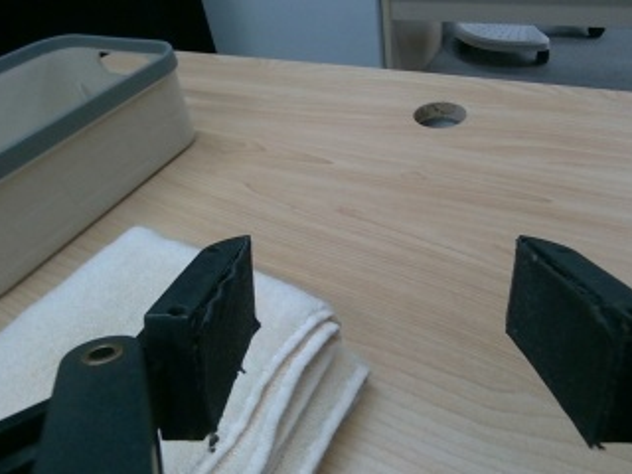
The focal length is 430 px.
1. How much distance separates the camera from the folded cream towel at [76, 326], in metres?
0.206 metres
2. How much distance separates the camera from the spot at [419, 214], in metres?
0.297 metres
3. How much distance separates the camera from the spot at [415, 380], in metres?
0.211 metres
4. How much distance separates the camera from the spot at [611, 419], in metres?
0.066 metres
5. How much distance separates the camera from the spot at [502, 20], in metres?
1.194 metres
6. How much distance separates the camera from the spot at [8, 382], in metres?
0.192 metres
